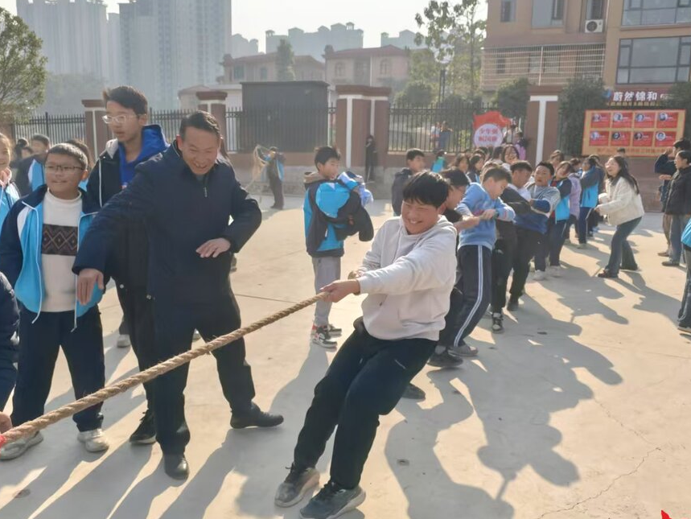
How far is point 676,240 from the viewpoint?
818cm

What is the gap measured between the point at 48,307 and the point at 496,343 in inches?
138

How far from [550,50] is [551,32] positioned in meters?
0.83

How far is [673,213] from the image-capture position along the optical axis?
7.71 meters

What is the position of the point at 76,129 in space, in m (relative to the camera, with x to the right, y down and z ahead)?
(-9.62, -4.66, 21.53)

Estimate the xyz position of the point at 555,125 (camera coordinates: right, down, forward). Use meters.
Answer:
(5.67, -3.60, 16.18)

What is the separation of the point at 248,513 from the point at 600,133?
16053mm

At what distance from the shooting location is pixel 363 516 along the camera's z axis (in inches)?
107

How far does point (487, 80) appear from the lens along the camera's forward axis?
2904 centimetres

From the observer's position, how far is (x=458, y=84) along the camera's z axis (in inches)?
1451

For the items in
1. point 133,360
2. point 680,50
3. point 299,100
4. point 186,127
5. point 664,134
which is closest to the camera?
point 186,127

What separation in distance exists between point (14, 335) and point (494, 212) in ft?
11.6

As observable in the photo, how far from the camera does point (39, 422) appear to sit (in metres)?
1.68

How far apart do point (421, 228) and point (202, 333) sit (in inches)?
51.1

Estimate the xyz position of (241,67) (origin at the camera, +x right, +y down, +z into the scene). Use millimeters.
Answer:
(-10706, -19831, 62077)

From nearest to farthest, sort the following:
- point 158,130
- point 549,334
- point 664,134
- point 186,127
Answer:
point 186,127 < point 158,130 < point 549,334 < point 664,134

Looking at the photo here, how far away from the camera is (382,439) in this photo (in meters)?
3.43

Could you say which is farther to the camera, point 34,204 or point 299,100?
point 299,100

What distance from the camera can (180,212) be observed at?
292 centimetres

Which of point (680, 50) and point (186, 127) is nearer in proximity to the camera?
point (186, 127)

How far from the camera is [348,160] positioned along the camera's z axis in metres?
17.5

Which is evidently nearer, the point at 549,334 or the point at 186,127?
the point at 186,127

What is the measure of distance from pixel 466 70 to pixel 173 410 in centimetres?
3657
